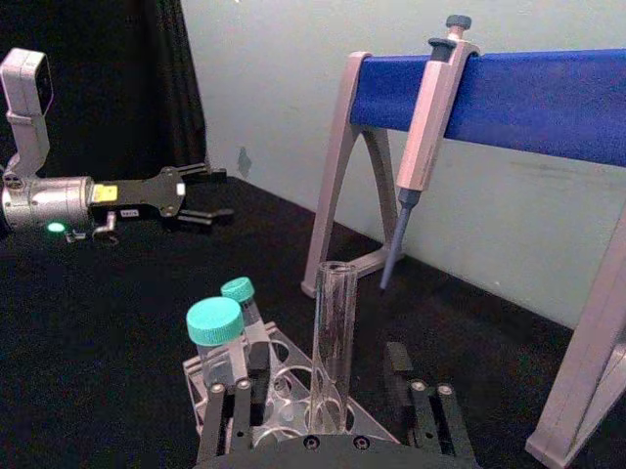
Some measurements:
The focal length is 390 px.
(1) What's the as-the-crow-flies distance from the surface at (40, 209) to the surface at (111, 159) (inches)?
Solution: about 23.6in
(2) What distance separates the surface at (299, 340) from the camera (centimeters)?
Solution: about 40.4cm
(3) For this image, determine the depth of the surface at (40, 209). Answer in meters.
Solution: about 0.383m
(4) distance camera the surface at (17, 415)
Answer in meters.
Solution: about 0.326m
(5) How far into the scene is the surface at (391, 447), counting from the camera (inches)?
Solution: about 3.9in
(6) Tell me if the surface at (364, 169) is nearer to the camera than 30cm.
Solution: no
